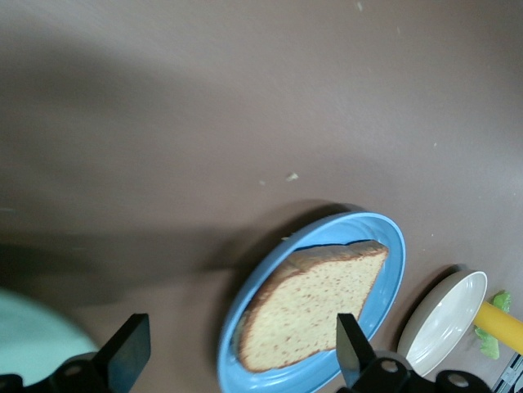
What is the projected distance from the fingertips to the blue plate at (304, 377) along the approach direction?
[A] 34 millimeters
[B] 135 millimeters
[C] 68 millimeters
B
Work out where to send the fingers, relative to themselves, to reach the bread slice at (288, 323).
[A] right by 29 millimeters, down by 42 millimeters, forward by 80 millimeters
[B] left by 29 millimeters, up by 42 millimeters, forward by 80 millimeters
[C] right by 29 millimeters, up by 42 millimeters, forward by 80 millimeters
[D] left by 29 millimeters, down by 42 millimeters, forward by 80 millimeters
A
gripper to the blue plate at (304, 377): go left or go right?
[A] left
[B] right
B
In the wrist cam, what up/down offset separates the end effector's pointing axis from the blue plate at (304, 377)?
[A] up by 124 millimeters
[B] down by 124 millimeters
B
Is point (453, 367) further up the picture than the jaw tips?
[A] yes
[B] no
B
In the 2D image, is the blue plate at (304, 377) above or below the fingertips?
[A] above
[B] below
B
